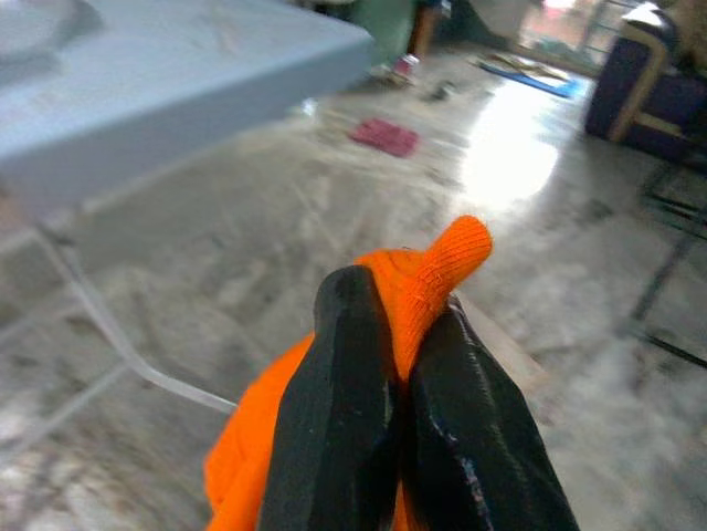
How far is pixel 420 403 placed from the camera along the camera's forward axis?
0.198ft

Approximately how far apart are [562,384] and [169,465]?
874 millimetres

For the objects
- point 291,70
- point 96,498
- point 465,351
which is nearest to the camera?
point 465,351

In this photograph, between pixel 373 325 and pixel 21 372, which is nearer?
pixel 373 325

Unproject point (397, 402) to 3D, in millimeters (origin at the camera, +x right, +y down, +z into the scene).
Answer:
(6, 19, 60)

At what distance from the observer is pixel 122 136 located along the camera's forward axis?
0.28m

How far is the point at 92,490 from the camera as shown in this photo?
2.551ft

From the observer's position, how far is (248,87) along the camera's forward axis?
35.1cm

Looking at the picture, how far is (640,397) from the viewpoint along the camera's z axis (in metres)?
1.07

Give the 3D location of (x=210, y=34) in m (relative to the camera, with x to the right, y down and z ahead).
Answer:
(-0.132, -0.210, 0.411)

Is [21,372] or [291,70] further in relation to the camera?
[21,372]

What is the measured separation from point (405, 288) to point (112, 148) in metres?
0.27

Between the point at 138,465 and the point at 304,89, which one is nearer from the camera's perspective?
the point at 304,89

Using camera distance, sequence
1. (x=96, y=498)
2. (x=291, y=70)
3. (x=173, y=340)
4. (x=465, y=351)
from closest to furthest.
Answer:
(x=465, y=351) → (x=291, y=70) → (x=96, y=498) → (x=173, y=340)

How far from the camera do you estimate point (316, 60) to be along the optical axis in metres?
0.41

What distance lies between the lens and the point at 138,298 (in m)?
1.06

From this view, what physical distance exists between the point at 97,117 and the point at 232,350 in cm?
76.0

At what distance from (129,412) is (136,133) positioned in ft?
2.45

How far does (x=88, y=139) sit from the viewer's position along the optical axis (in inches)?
10.46

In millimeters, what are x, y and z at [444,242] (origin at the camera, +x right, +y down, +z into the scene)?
(15, -3, 73)

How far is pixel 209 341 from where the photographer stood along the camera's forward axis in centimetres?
98.9

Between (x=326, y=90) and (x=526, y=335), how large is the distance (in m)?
0.94

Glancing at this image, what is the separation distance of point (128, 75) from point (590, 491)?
39.98 inches
